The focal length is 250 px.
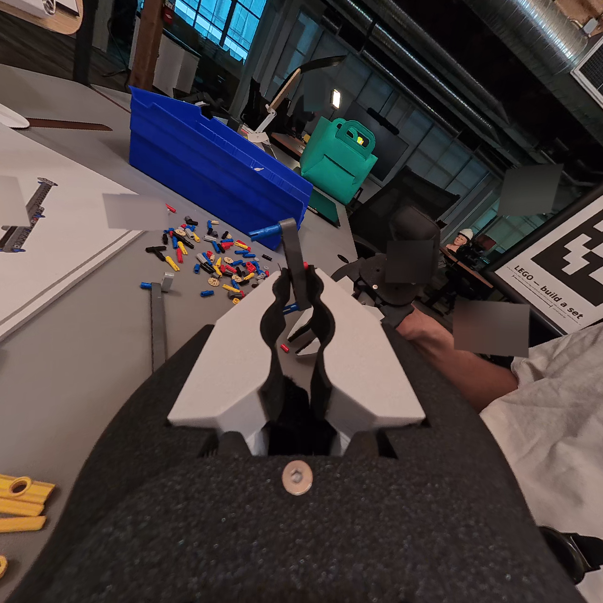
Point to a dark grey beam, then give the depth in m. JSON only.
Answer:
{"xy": [295, 261], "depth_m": 0.132}

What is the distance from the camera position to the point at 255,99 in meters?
4.012

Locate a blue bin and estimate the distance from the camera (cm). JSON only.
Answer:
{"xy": [209, 163], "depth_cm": 38.0}

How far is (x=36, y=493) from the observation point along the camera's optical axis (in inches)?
4.52

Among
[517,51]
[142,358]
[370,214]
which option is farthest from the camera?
[517,51]

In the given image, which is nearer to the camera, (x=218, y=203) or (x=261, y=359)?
(x=261, y=359)

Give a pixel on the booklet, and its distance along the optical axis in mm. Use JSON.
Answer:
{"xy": [65, 228], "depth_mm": 236}

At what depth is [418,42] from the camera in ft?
13.831

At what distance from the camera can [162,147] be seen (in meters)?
0.378

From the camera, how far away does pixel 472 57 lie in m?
4.083

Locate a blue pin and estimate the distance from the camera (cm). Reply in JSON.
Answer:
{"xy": [266, 232], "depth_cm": 12.6}

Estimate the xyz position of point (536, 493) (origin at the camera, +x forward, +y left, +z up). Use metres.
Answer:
(0.242, -0.225, -0.184)

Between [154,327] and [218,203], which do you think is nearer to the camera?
[154,327]

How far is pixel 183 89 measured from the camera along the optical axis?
428.1cm

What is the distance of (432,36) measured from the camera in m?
4.069

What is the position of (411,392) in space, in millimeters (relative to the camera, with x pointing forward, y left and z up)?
(71, -31, -26)

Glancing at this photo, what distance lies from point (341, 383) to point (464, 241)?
14.180ft

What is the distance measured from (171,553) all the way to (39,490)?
0.436ft

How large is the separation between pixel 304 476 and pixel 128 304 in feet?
0.745

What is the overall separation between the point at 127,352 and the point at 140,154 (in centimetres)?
35.2

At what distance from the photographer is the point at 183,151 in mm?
376

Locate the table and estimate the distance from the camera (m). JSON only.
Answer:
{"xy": [81, 359], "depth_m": 0.170}
